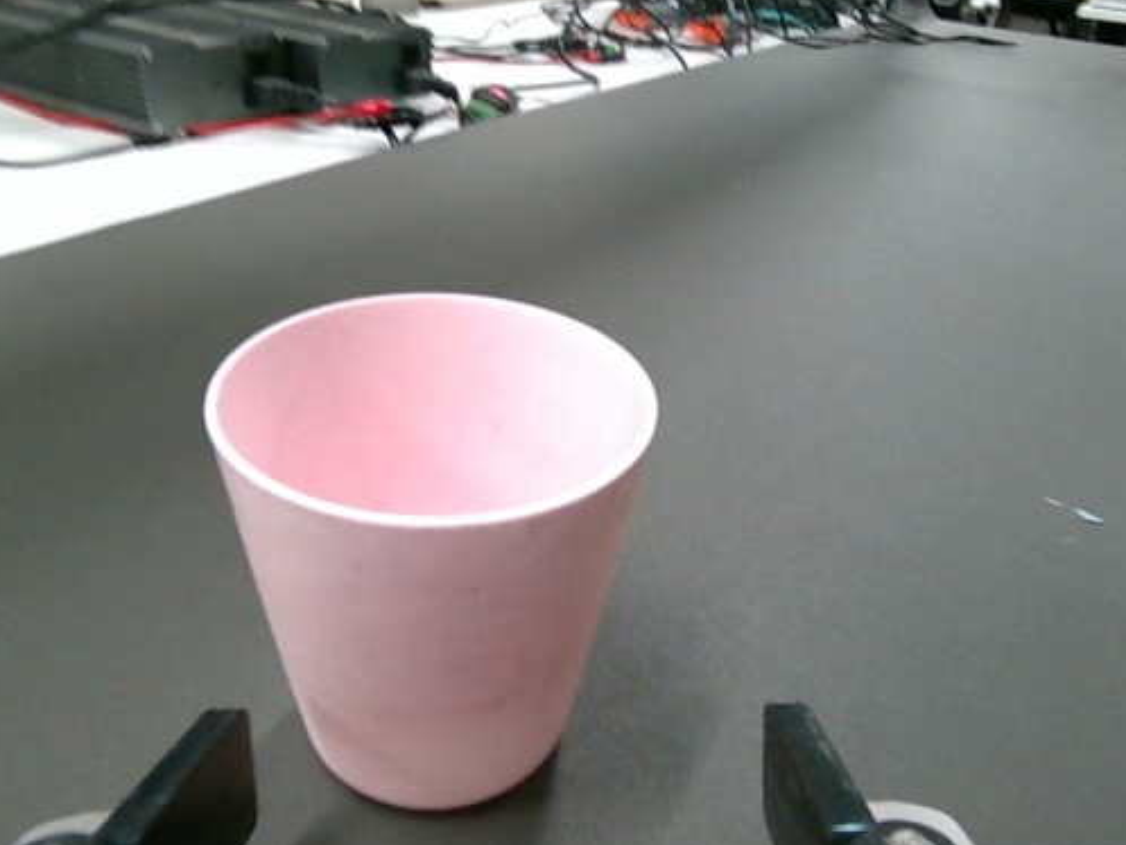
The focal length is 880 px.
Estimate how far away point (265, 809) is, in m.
0.17
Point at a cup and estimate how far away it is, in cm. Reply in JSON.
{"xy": [432, 453], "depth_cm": 18.9}
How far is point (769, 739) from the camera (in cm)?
14.6
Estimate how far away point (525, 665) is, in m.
0.15
